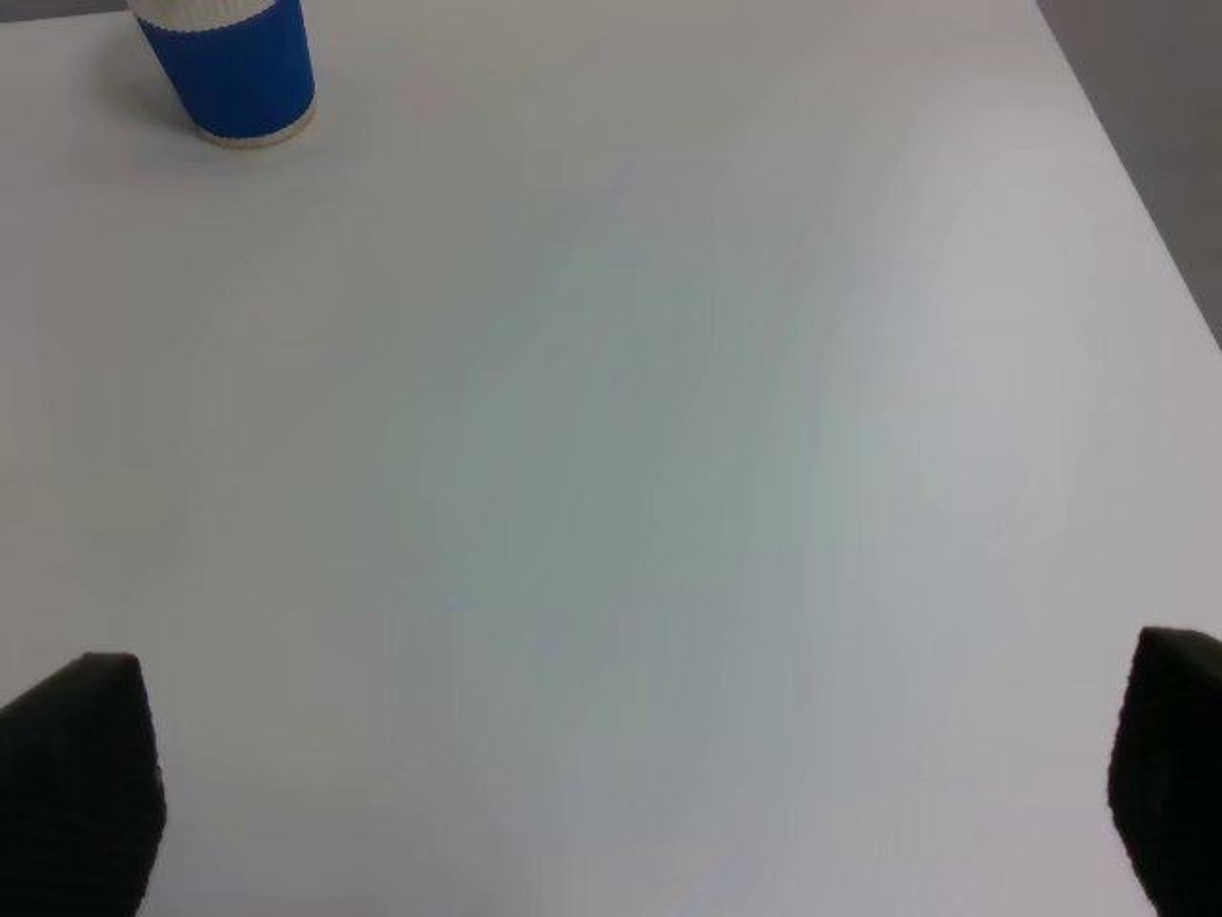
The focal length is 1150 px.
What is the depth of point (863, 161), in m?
0.490
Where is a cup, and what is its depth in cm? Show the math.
Position in the image: (224, 65)
Endpoints: (165, 73), (312, 73)
Apparent span = 312 − 165 = 147 px
Actual span ≈ 6.0 cm
Distance from the camera = focal length × actual span ÷ apparent span = 1150 × 6.0 ÷ 147 = 46.9 cm
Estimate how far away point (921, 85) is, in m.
0.521
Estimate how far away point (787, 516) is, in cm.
37.9
